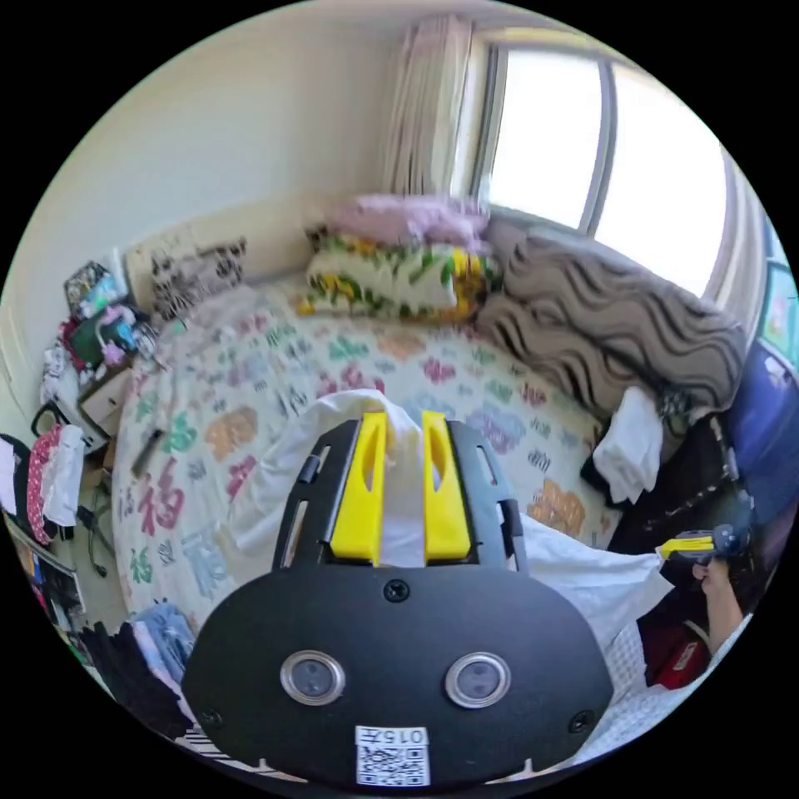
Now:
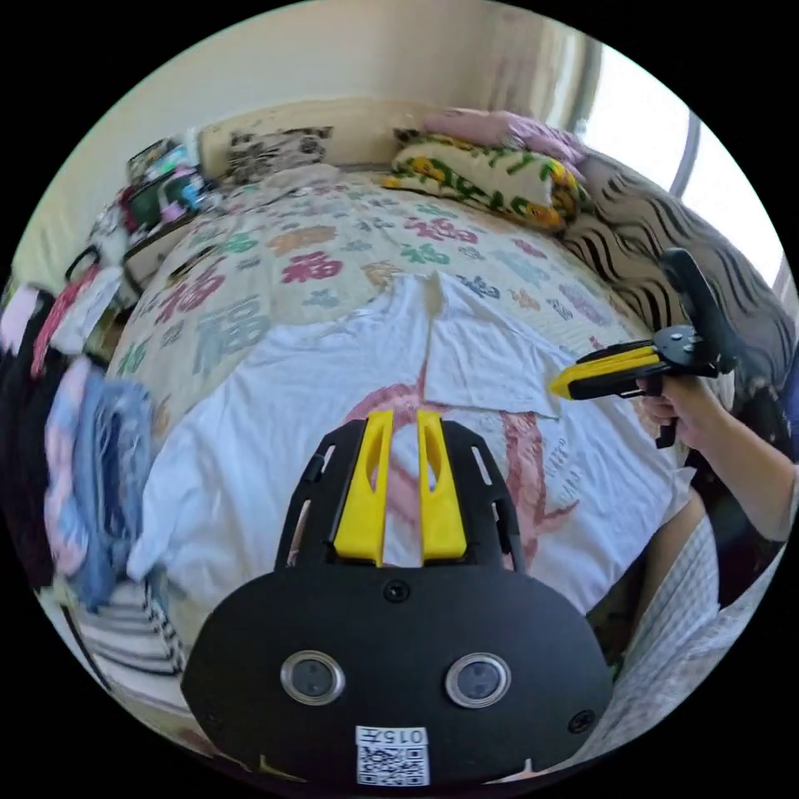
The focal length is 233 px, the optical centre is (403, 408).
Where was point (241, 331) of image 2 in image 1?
[220, 560]
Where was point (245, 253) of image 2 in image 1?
[189, 453]
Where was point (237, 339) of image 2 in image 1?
[220, 567]
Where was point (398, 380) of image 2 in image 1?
hidden
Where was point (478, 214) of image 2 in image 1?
[389, 331]
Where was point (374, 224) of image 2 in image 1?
[290, 399]
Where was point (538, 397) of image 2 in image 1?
hidden
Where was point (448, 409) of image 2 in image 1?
hidden
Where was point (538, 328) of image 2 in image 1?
hidden
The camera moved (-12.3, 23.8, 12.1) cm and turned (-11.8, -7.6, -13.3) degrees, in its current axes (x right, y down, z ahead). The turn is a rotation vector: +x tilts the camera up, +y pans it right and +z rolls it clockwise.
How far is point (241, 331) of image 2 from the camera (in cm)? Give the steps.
In image 1: (220, 560)
Lens distortion: too large to triangulate
Depth: about 26.7 cm
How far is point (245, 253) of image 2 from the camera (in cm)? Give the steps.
In image 1: (189, 453)
Lens distortion: too large to triangulate
Depth: about 37.8 cm
